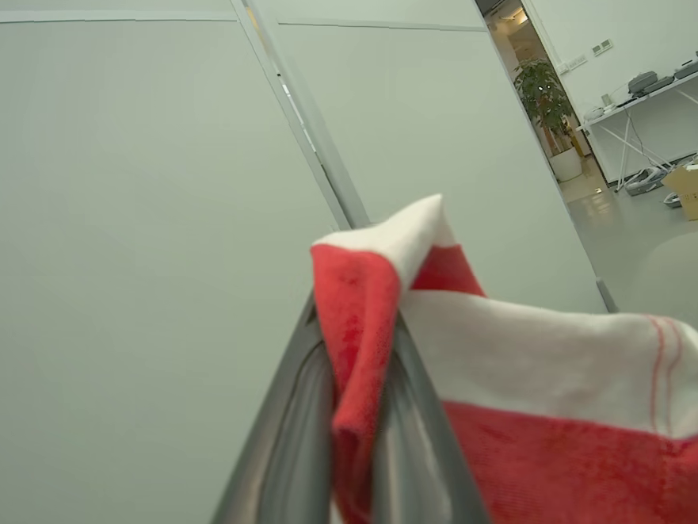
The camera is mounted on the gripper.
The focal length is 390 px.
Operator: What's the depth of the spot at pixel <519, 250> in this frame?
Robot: Estimated at 1.117 metres.
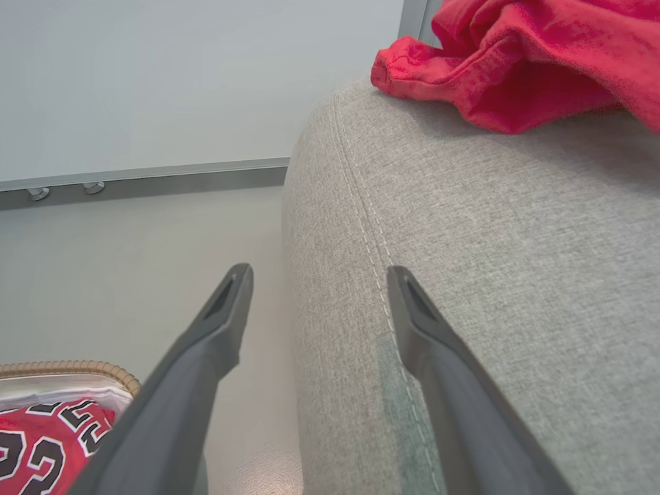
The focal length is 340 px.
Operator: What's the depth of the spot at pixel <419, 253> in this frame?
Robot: Estimated at 0.144 metres.
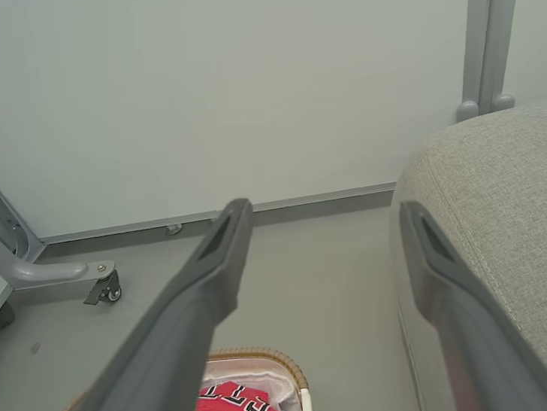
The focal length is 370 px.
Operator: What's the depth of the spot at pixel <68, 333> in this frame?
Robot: Estimated at 0.753 metres.
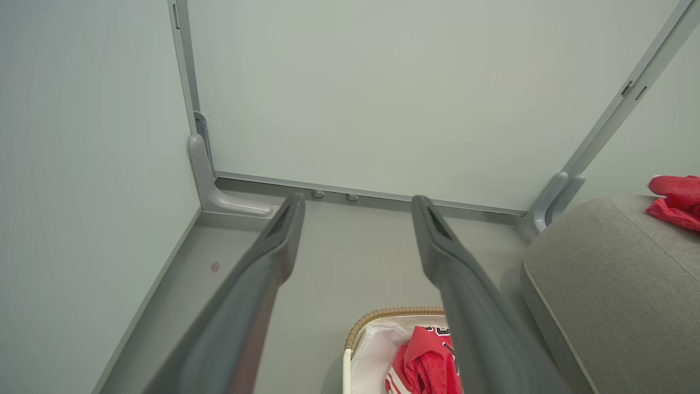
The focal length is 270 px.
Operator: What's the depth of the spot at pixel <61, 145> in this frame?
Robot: Estimated at 0.236 metres.
